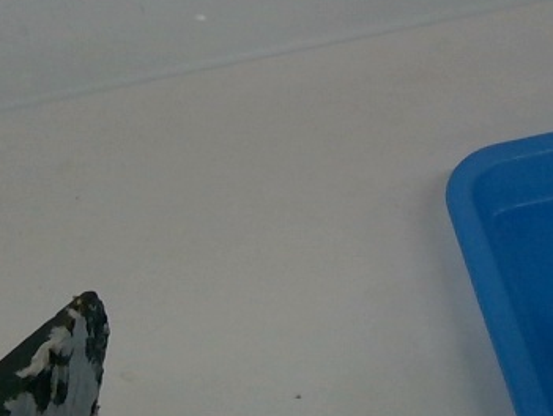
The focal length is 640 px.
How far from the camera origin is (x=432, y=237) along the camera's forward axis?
0.339 meters

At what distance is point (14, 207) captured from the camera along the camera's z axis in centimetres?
43.0

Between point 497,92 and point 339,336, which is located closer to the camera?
point 339,336

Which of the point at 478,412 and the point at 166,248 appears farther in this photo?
the point at 166,248

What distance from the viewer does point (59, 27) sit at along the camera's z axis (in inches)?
18.75

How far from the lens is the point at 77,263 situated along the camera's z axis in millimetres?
387

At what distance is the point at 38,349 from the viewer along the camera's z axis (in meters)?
0.084

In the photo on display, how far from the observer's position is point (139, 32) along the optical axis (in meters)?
0.477

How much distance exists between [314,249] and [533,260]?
0.377 ft

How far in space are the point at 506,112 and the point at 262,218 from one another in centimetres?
16.5

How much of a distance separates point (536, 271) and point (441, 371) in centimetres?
7.1

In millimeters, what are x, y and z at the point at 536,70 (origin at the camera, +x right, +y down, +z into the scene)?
(171, -90, 403)

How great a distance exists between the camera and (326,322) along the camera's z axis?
324 millimetres

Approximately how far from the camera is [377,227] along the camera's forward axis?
35.2cm

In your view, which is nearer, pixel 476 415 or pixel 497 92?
pixel 476 415

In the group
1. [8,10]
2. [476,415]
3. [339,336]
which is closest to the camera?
[476,415]

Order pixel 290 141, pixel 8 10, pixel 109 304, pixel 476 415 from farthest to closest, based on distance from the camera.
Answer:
pixel 8 10 → pixel 290 141 → pixel 109 304 → pixel 476 415

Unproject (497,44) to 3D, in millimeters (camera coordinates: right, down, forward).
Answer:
(153, -113, 427)

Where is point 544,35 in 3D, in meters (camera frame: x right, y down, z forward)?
(0.185, -0.119, 0.423)

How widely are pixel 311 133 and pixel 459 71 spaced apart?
0.360 ft

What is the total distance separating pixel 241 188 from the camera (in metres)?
0.395

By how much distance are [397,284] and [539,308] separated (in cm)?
6.9

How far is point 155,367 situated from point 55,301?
8.1 centimetres
